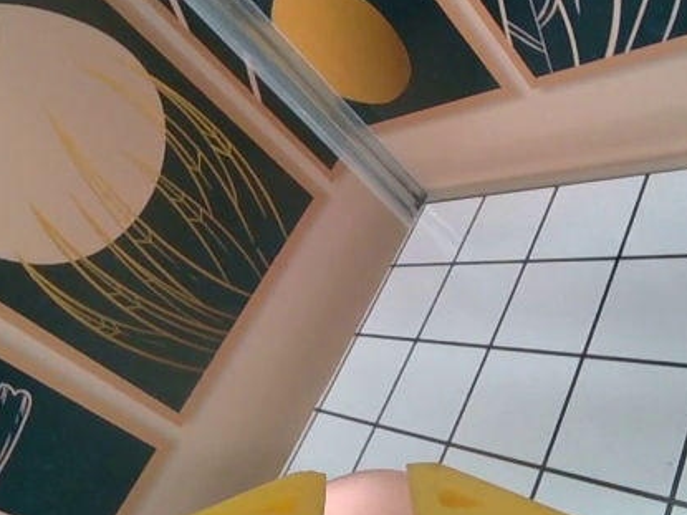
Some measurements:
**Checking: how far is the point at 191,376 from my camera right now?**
around 0.726m

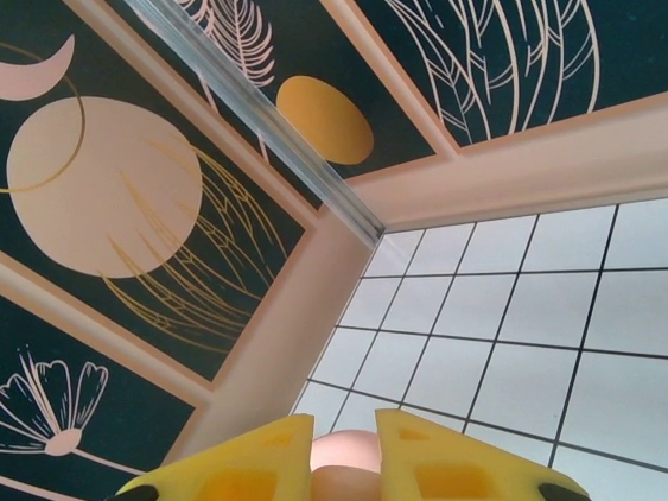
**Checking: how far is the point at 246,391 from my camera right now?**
around 0.749m

